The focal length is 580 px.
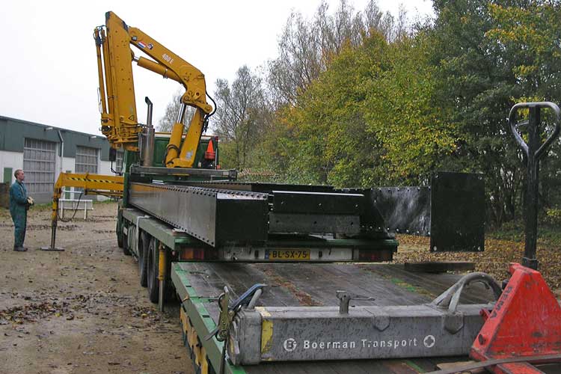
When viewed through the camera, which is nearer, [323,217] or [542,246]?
[323,217]

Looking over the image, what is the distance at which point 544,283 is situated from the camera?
2768mm

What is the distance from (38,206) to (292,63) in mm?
18194

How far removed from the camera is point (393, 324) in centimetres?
299

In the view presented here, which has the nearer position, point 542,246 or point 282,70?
point 542,246

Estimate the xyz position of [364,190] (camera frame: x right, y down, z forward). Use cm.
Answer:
(81, 3, 558)

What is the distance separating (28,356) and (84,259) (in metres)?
7.24

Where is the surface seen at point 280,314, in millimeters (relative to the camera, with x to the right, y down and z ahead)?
(-2, 643, 2926)

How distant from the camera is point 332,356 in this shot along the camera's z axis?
2.95 meters

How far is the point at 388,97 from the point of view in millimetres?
19469

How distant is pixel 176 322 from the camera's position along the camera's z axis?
725 cm

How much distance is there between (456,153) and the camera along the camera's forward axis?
63.1 ft

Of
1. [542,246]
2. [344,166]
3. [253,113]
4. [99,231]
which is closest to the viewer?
[542,246]

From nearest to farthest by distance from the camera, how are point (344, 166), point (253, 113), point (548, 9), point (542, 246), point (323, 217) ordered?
point (323, 217) < point (548, 9) < point (542, 246) < point (344, 166) < point (253, 113)

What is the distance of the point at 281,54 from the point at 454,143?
22618mm

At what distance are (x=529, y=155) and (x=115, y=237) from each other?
16.2 meters

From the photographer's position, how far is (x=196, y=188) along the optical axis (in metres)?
5.95

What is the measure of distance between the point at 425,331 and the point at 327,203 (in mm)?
2339

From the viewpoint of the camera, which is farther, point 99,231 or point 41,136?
point 41,136

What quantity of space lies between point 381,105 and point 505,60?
13.8ft

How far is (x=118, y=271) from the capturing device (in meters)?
11.1

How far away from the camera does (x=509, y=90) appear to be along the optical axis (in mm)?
16422

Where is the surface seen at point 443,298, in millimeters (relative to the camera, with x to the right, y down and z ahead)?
(904, 615, 3213)
